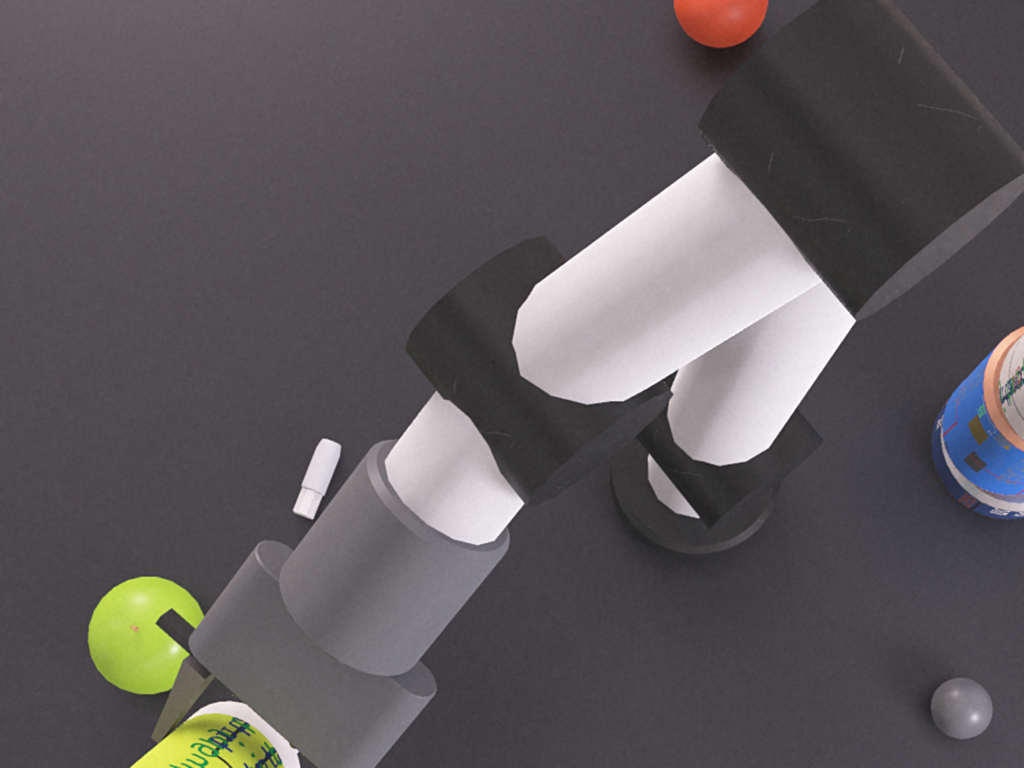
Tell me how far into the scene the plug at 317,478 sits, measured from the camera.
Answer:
Approximately 43.7 inches.
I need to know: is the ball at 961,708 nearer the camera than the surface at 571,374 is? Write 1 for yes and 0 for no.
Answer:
0
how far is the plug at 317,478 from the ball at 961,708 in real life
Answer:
Approximately 15.2 inches.
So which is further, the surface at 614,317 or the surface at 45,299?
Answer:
The surface at 45,299.
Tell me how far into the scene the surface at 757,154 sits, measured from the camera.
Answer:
Approximately 23.6 inches.
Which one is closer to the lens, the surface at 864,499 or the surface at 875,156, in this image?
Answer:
The surface at 875,156.
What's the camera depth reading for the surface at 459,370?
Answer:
Approximately 29.2 inches.
